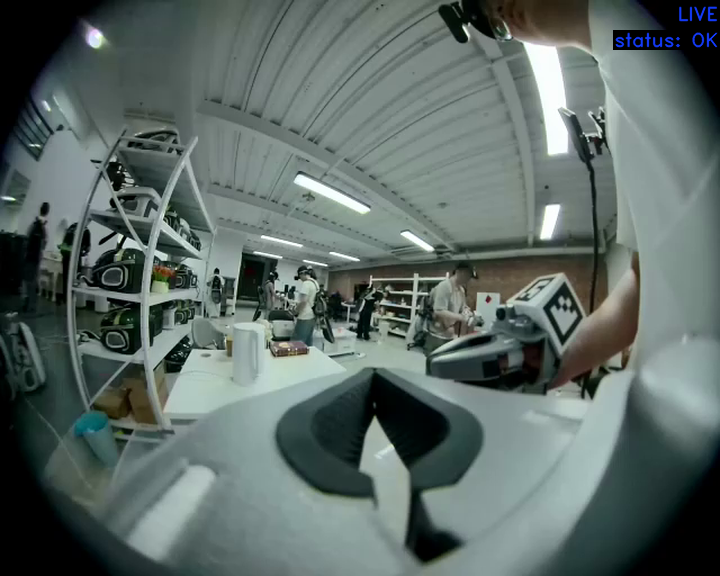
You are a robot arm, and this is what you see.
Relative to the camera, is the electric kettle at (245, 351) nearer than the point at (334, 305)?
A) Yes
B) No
A
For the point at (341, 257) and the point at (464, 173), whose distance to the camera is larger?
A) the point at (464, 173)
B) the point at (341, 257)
B
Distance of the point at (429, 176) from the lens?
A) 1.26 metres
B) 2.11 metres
B
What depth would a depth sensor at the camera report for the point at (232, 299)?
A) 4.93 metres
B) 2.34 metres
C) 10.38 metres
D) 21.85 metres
A
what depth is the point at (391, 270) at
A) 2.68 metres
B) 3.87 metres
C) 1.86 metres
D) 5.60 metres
D
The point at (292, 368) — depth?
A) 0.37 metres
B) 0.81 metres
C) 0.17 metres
B
